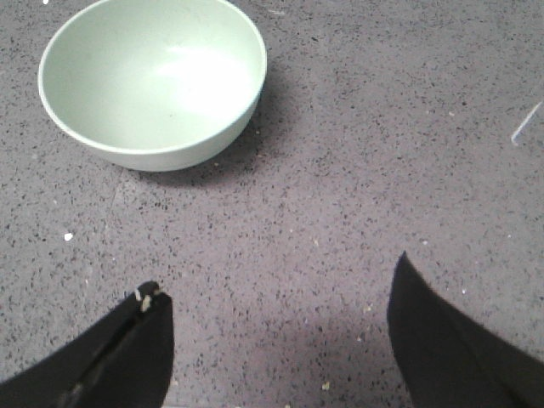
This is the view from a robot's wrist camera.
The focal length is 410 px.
Operator: what is distance of the spot at pixel [131, 372] to the camera
Tell me briefly.
Robot: About 90 mm.
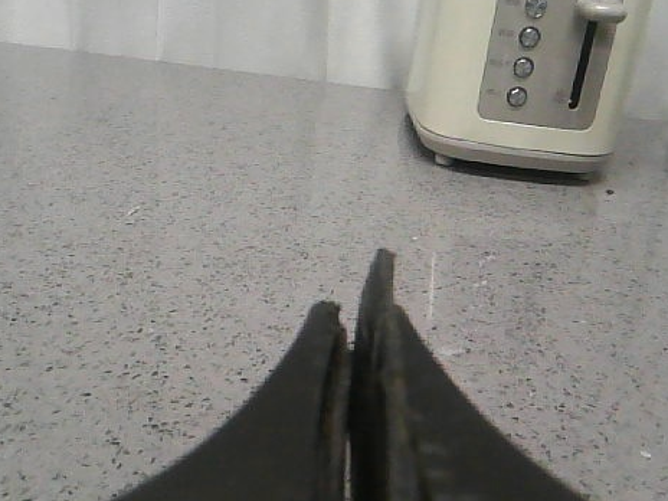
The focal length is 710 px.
Operator: what is distance of the spot at pixel [621, 101] to the camera
Tell me briefly.
Robot: About 492 mm.
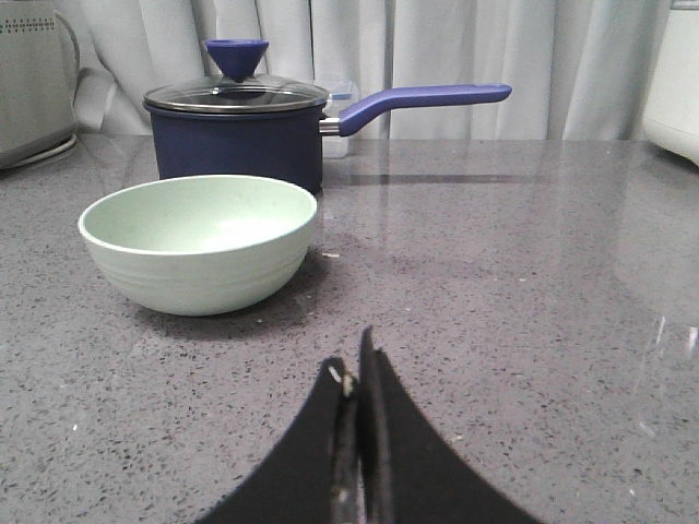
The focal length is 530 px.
Operator: what is distance of the spot at pixel [211, 450] to the camera
Tell me briefly.
Robot: About 216 mm.
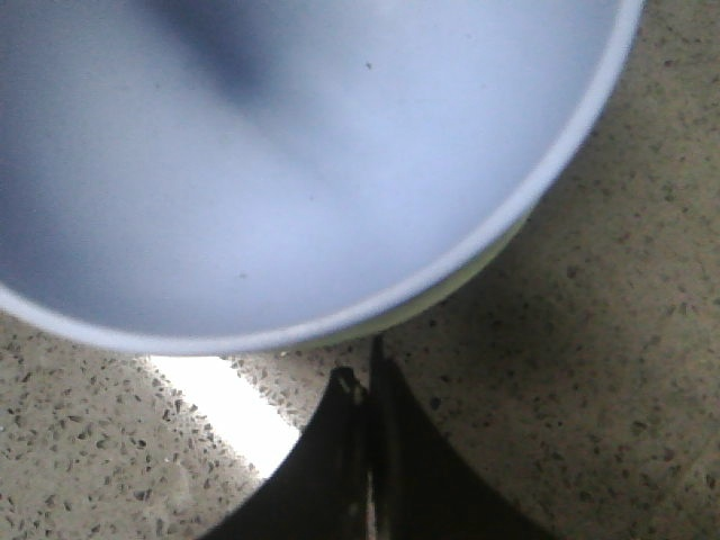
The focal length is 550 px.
Operator: what is distance of the spot at pixel [64, 390] to the camera
Tell me briefly.
Robot: About 162 mm.
